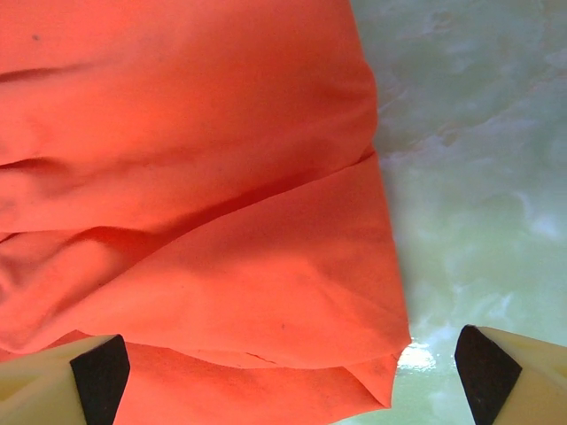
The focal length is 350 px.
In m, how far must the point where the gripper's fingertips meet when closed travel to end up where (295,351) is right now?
0.06

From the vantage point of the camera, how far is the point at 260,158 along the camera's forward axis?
155 mm

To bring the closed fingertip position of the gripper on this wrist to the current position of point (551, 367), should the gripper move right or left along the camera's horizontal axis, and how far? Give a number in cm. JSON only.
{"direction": "right", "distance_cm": 5.1}

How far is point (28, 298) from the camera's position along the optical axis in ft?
0.56

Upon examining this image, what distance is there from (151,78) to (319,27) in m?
0.08

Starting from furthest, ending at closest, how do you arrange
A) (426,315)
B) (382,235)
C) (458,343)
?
(426,315)
(382,235)
(458,343)

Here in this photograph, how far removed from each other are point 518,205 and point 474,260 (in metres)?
0.03

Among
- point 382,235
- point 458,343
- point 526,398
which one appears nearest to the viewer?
point 526,398

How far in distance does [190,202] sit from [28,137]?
8.7cm

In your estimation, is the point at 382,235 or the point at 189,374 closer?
the point at 382,235

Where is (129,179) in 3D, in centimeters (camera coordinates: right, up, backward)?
(-7.5, 1.6, -16.5)

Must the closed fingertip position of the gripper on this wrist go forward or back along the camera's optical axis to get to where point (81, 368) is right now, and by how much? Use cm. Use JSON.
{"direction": "back", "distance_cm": 1.8}

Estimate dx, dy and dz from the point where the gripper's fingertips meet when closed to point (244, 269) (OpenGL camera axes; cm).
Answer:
(-1.9, 1.3, -4.9)

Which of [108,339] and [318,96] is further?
[318,96]

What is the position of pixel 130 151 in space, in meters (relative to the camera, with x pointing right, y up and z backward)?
(-0.075, 0.029, -0.165)

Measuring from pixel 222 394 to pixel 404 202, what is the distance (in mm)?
128

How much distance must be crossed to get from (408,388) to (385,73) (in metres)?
0.15

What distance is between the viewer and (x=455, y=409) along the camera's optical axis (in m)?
0.17

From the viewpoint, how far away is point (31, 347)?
166mm

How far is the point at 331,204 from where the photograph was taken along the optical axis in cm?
14.2

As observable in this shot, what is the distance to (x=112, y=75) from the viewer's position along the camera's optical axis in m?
0.16

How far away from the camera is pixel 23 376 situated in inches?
2.76

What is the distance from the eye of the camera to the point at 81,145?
0.549 feet

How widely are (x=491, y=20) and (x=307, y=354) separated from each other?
0.534 ft

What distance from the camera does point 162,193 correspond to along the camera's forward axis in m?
0.16

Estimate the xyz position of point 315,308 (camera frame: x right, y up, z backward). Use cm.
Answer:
(1.2, -3.9, -14.2)

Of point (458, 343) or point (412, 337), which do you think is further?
point (412, 337)
